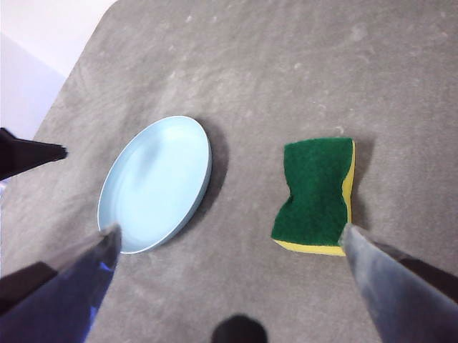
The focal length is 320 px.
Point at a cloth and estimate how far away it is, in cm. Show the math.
Position in the image: (314, 194)
Endpoints: (308, 252), (322, 138)
Size in pixels = sqrt((322 - 308)^2 + (252 - 138)^2) = 115 px
True size: about 10.3 cm
Distance = focal length * true size / size in pixels = 320 * 10.3 / 115 = 28.7 cm
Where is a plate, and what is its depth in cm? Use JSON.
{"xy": [158, 183], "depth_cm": 45.6}
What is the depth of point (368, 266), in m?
0.094
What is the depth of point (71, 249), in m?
0.086
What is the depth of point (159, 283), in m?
0.380
